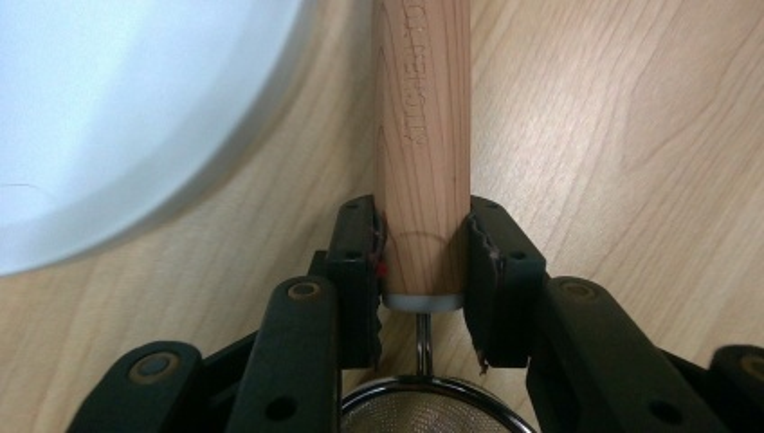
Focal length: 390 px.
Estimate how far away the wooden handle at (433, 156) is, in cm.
8.9
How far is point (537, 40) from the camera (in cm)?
11.6
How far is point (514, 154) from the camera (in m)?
0.12
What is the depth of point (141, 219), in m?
0.11
